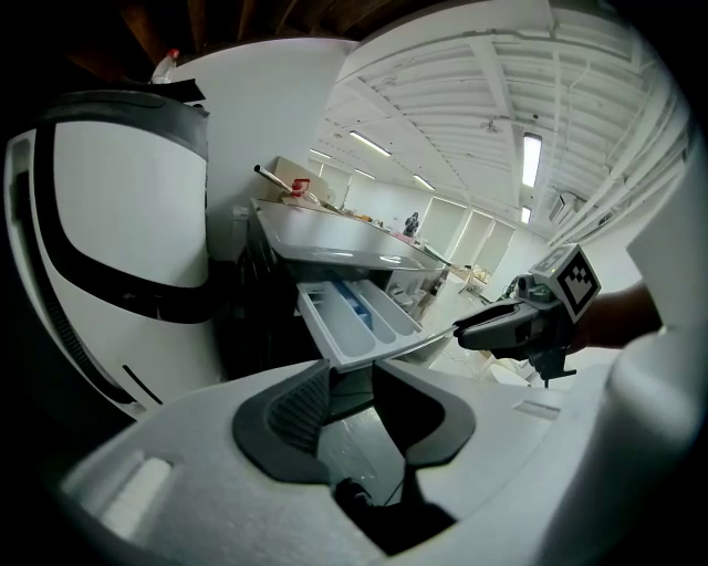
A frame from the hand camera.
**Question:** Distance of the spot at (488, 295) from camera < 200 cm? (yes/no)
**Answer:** no

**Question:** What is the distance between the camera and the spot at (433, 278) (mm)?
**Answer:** About 460 mm from the camera.

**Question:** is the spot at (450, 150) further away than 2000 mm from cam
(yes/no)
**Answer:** yes

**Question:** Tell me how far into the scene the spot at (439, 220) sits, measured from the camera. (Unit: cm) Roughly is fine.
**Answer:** Roughly 532 cm.

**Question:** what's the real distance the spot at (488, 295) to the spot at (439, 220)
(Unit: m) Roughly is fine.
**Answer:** Roughly 3.07 m in a straight line.

